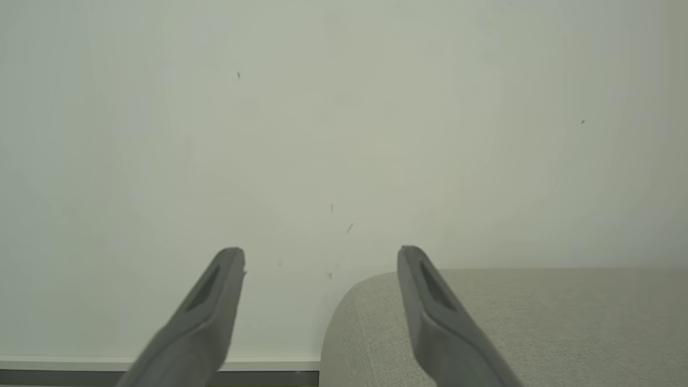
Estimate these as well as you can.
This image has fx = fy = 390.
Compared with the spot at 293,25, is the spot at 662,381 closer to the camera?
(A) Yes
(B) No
(A)
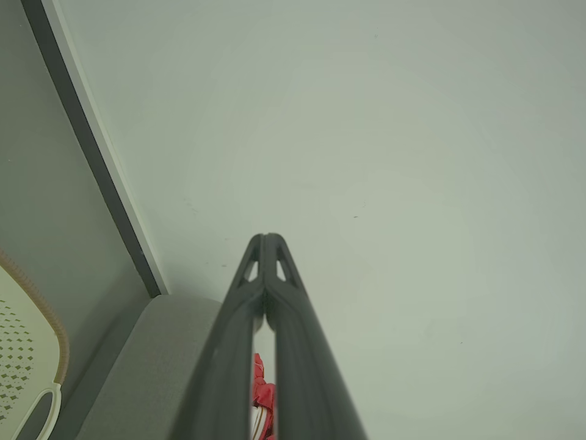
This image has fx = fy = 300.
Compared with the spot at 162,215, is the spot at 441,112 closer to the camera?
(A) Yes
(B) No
(A)
